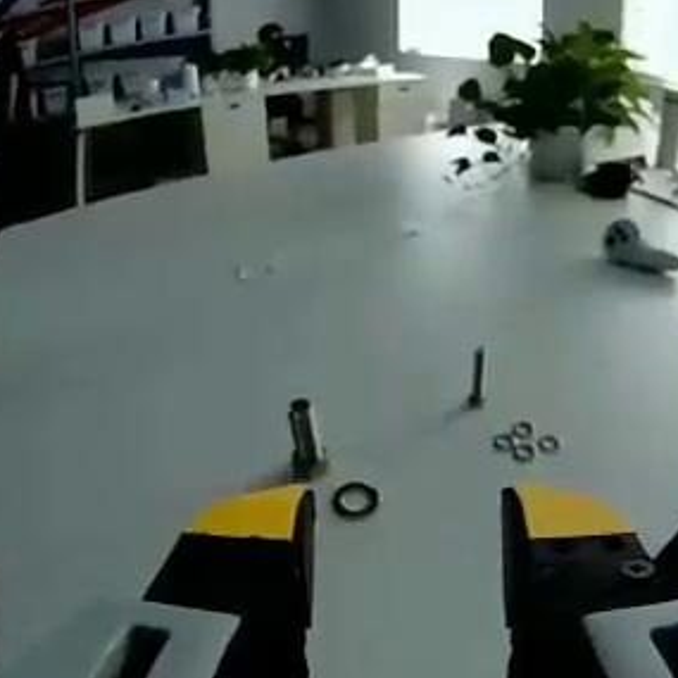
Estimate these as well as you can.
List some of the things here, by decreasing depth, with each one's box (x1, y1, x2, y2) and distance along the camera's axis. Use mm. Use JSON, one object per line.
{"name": "green potted plant", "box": [200, 21, 285, 88], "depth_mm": 3166}
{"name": "green potted plant", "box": [485, 21, 649, 181], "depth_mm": 937}
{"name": "metal cylinder", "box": [288, 400, 326, 481], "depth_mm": 354}

